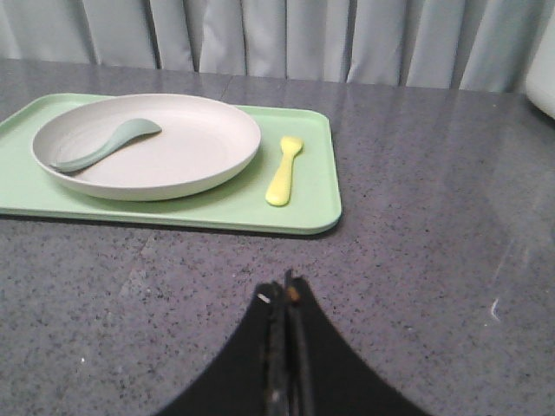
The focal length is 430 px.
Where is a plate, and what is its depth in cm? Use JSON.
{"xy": [206, 142], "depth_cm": 49.6}
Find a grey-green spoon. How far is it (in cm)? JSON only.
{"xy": [135, 127], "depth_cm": 48.1}
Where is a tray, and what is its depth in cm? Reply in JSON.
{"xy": [236, 205], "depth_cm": 39.1}
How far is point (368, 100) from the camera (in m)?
0.66
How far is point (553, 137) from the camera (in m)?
0.57
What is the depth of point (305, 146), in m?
0.50
